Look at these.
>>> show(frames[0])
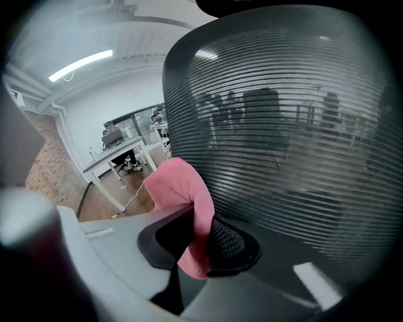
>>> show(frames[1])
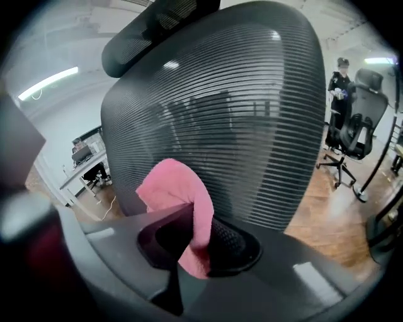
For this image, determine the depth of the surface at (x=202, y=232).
0.3 feet

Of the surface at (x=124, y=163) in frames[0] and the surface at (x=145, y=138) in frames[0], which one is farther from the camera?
the surface at (x=145, y=138) in frames[0]

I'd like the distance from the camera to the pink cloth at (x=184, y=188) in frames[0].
0.3 feet

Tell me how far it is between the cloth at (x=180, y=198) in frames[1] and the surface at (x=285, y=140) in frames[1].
0.4 feet

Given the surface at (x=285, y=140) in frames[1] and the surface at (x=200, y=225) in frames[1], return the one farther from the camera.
the surface at (x=200, y=225) in frames[1]

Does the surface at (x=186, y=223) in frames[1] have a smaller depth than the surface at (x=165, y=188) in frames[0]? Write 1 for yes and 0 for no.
1

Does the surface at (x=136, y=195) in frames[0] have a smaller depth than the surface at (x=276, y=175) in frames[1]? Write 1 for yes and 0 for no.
0

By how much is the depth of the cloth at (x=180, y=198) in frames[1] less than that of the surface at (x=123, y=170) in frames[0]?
6.5 feet

